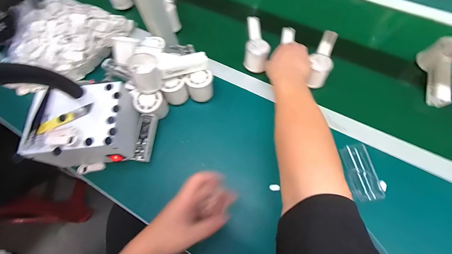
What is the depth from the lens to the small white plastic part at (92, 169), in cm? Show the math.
Opposite edges: (76, 171), (105, 165)
Actual size across the view ≈ 6.3 cm
Size in the image = √((105 - 76)² + (171 - 165)²) = 30 px
Focal length ≈ 200 px
Distance from the camera = focal length · actual size / size in the image = 200 · 6.3 / 30 = 42.0 cm
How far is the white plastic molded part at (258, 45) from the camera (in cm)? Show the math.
Opposite edges: (258, 17), (253, 72)
Actual size across the view ≈ 13.9 cm
Size in the image = √((258 - 253)² + (72 - 17)²) = 55 px
Distance from the camera = focal length · actual size / size in the image = 200 · 13.9 / 55 = 50.5 cm
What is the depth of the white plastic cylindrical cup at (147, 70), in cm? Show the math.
Opposite edges: (145, 53), (145, 93)
Actual size across the view ≈ 7.9 cm
Size in the image = 93 - 53 = 40 px
Distance from the camera = focal length · actual size / size in the image = 200 · 7.9 / 40 = 39.5 cm
